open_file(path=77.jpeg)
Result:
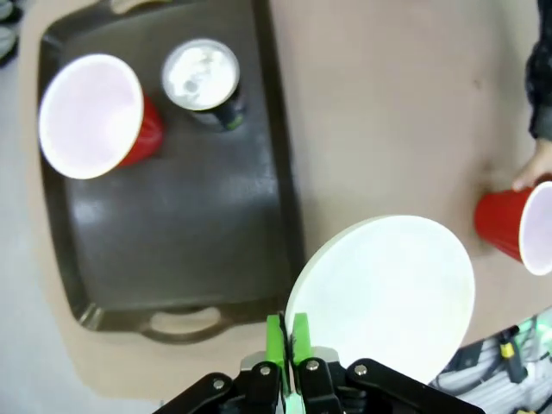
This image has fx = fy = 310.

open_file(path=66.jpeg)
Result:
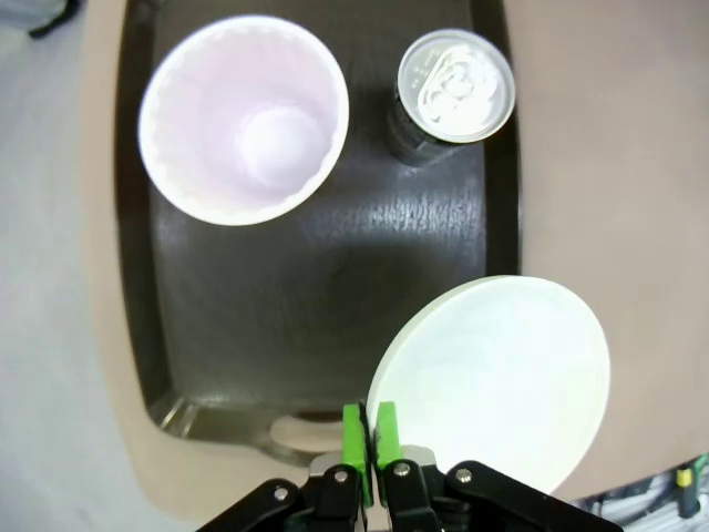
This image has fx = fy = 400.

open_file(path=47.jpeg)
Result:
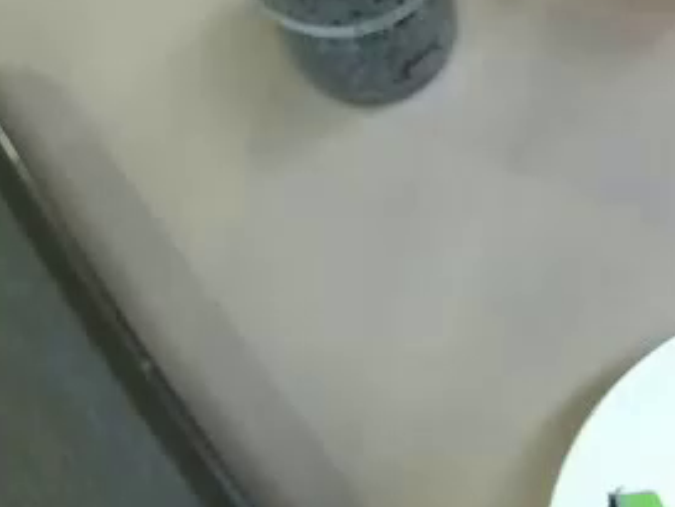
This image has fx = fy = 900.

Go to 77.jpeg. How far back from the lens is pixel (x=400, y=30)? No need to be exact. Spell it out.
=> thirty centimetres
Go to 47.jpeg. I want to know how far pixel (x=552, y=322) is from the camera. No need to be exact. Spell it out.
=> twenty-five centimetres
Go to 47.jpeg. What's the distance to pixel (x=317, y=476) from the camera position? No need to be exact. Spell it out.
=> twenty-four centimetres
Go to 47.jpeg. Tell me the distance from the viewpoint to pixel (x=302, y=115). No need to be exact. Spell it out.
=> twenty-six centimetres
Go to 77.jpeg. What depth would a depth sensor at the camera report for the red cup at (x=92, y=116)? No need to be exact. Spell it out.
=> nineteen centimetres
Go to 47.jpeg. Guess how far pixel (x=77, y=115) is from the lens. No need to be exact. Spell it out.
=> twenty-six centimetres
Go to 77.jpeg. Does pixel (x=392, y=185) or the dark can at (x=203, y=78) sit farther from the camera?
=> pixel (x=392, y=185)
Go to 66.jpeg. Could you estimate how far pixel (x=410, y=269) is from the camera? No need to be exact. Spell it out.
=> thirty centimetres
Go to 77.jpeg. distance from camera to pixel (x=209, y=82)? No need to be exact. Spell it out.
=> twenty-one centimetres
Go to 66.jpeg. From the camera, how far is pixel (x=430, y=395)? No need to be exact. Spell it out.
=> sixteen centimetres
